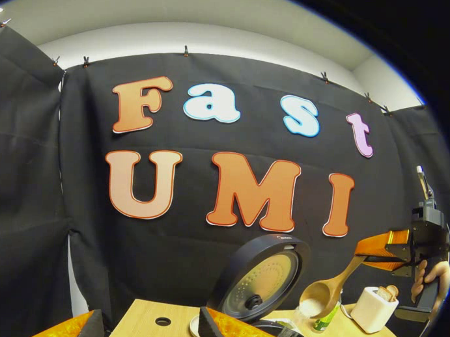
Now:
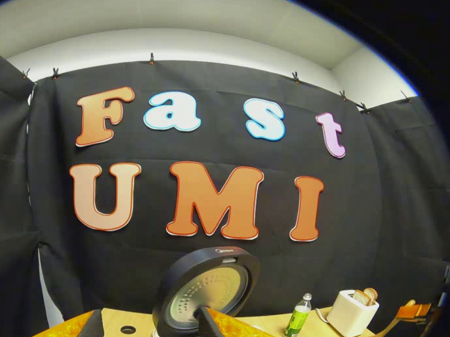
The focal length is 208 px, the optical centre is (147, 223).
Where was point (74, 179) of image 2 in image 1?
[111, 166]
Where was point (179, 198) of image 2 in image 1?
[220, 187]
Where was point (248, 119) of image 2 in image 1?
[285, 114]
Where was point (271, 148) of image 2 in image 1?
[307, 144]
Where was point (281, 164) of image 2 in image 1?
[316, 160]
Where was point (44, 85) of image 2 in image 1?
[75, 73]
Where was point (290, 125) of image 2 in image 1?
[323, 122]
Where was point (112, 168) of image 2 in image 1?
[152, 156]
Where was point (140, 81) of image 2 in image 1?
[176, 72]
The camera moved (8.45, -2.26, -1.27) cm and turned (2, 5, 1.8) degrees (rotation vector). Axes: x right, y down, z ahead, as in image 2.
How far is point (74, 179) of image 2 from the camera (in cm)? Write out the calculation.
In image 1: (111, 166)
Lens distortion: too large to triangulate
Estimated depth ≈ 88.2 cm
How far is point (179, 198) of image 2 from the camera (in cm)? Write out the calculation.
In image 1: (220, 187)
Lens distortion: too large to triangulate
Estimated depth ≈ 78.2 cm
